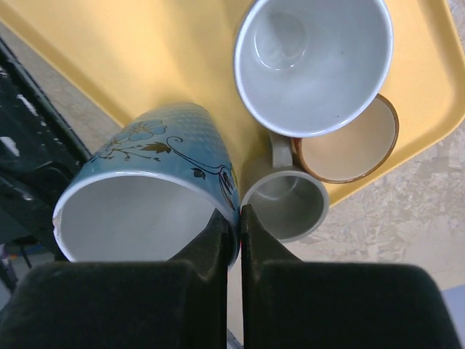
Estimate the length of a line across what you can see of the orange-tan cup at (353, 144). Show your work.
Real size ~ 6.4 cm
Opposite edges: (305, 170), (398, 121)
Size in pixels = sqrt((398 - 305)**2 + (170 - 121)**2) = 105 px
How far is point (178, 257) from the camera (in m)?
0.082
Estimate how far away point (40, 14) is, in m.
0.180
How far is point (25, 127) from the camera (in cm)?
21.8
